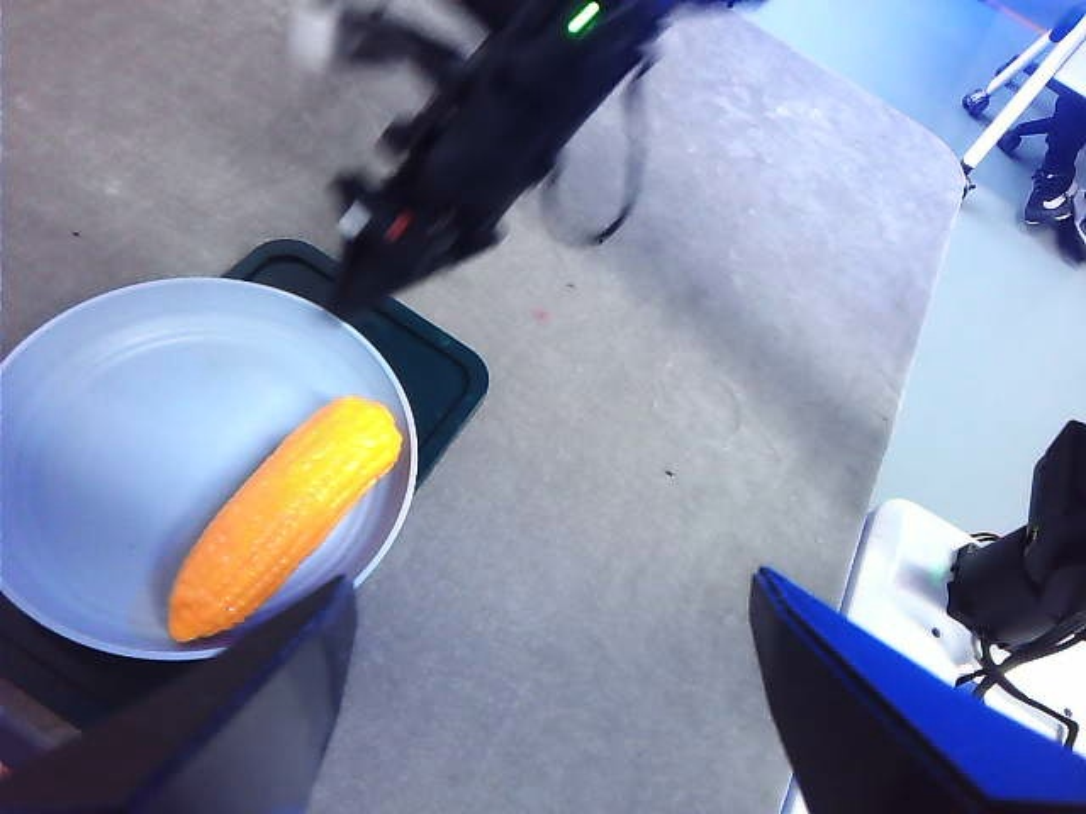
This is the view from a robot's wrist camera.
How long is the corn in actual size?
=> 14 cm
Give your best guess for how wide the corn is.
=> 5 cm
